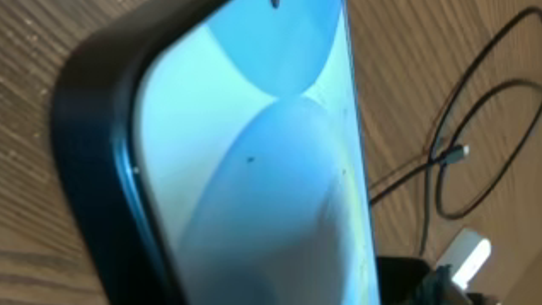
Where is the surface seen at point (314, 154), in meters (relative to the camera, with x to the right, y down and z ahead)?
(0.007, 0.000, 0.089)

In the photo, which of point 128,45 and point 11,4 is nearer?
point 128,45

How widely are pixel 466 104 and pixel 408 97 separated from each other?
0.296 feet

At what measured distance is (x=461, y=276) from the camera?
1.873ft

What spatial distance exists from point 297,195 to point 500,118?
467mm

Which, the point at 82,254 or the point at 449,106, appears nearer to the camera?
the point at 82,254

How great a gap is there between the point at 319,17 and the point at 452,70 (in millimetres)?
331

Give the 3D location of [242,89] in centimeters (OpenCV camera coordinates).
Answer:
(-0.3, -0.7, 6.3)

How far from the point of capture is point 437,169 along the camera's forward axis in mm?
465

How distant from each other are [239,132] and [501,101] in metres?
0.471

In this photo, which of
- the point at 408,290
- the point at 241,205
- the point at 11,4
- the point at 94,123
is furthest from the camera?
the point at 408,290

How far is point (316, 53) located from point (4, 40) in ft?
0.458

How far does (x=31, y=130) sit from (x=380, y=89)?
0.697ft

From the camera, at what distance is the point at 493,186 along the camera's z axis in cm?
57.2

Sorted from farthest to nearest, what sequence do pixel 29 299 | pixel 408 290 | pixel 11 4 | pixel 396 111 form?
1. pixel 396 111
2. pixel 29 299
3. pixel 408 290
4. pixel 11 4

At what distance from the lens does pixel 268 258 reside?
7.2cm

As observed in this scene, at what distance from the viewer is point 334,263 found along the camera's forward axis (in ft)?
0.336

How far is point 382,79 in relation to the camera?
1.130 ft

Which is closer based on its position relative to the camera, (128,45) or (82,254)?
(128,45)

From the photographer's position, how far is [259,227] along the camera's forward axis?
0.227 feet

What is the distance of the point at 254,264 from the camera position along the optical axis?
0.068 metres

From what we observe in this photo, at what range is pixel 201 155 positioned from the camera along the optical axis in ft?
0.180

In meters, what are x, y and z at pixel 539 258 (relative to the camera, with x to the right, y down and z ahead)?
(0.445, 0.175, 0.903)
